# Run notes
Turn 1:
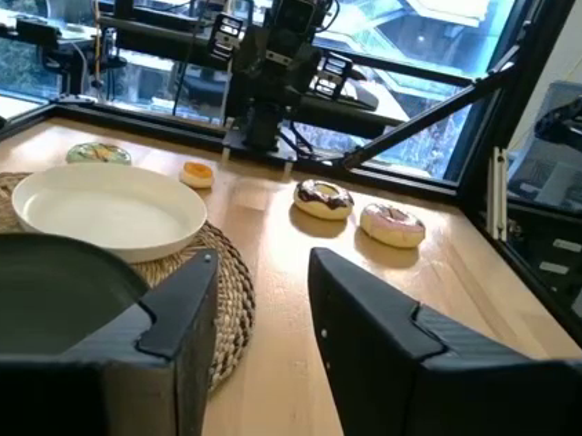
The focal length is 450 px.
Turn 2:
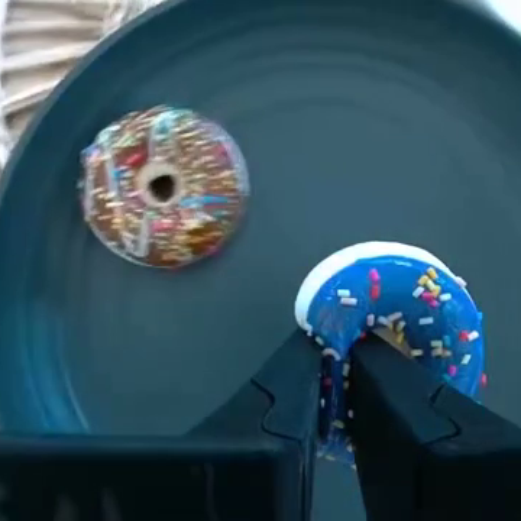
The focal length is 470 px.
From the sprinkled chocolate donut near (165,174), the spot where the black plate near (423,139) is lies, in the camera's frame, 8.3 cm to the right, 1.7 cm up and 2.4 cm forward.
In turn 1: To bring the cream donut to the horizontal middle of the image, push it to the left.
